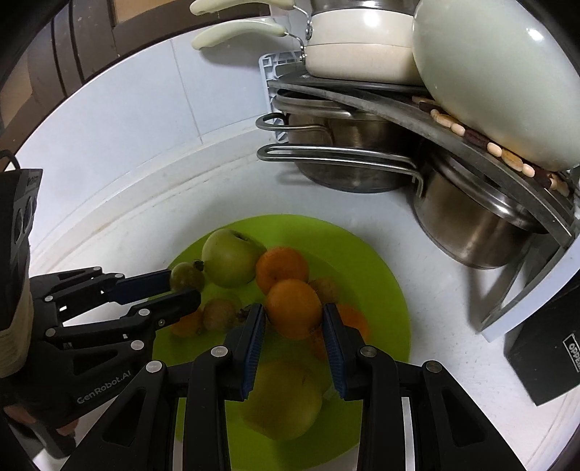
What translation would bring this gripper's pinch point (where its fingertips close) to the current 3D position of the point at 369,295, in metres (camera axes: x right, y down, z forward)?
(0.058, 0.000, 0.034)

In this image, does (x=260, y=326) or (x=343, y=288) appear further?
(x=343, y=288)

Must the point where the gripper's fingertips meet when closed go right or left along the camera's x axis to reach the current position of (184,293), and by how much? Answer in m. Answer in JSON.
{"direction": "left", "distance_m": 0.073}

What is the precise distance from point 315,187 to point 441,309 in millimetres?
206

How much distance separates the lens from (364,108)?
0.477 feet

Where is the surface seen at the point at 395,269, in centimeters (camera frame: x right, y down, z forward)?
(9.4, 1.9, 19.0)

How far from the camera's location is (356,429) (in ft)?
0.329

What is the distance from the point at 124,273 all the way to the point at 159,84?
27.7 cm

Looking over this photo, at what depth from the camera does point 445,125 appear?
10.0 centimetres

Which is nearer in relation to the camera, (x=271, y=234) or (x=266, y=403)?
(x=266, y=403)

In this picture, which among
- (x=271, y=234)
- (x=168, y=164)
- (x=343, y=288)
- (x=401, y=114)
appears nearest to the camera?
(x=401, y=114)

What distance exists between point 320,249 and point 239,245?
0.237 ft

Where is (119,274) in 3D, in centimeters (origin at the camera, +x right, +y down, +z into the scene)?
(-13.1, 1.9, 13.1)

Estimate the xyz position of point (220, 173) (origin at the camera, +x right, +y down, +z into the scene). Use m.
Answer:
(-0.119, -0.125, 0.340)

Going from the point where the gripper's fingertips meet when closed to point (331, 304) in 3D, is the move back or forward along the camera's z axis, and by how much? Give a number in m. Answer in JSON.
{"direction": "back", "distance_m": 0.018}

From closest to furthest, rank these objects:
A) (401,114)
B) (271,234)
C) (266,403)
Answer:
(266,403), (401,114), (271,234)

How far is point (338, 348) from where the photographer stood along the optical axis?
7.8 centimetres

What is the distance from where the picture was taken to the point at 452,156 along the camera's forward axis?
139mm

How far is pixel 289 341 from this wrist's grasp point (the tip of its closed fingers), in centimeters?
4.3

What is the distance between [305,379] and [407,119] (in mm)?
172

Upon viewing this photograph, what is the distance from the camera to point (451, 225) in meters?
0.169

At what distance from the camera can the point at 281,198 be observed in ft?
0.902

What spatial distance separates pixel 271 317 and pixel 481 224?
0.183 m

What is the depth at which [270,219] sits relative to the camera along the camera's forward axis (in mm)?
222

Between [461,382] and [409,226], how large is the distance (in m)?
0.168

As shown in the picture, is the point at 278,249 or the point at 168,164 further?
the point at 168,164

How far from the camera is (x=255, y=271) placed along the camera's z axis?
17.5 centimetres
